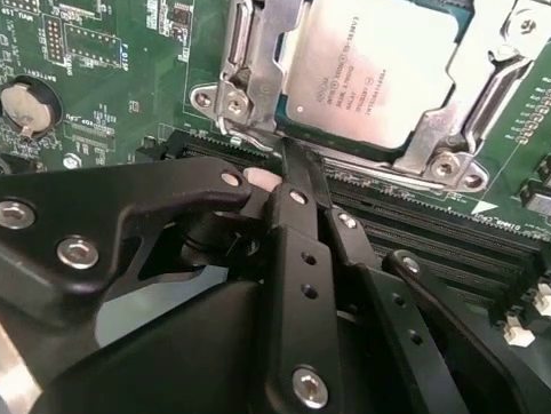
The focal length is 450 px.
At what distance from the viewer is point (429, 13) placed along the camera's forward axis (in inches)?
4.52

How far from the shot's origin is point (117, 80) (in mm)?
157

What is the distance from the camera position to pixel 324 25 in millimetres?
122

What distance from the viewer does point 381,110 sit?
0.444 feet

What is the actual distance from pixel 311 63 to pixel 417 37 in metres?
0.030

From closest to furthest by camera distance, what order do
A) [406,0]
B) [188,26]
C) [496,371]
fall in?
1. [496,371]
2. [406,0]
3. [188,26]

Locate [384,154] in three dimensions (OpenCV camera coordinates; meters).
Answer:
(0.036, -0.017, 0.149)

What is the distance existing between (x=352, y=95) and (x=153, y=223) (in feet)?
0.239

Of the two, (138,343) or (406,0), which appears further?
(406,0)

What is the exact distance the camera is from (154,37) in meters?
0.143

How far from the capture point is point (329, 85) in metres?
0.133

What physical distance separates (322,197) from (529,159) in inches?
2.68

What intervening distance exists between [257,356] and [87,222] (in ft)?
0.117

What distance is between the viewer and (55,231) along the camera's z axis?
0.230 ft

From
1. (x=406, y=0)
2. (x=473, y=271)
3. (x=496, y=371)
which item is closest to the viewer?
(x=496, y=371)

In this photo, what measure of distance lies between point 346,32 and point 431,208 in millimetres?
74

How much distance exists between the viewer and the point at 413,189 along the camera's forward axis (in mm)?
160

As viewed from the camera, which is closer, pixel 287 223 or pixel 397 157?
pixel 287 223

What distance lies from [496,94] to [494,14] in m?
0.023

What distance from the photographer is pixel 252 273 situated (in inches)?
4.05

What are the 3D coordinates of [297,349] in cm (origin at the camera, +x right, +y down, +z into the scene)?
(0.3, 2.1, 6.9)

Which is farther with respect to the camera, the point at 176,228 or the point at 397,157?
the point at 397,157

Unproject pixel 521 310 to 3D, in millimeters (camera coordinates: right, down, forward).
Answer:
(92, 38, 171)
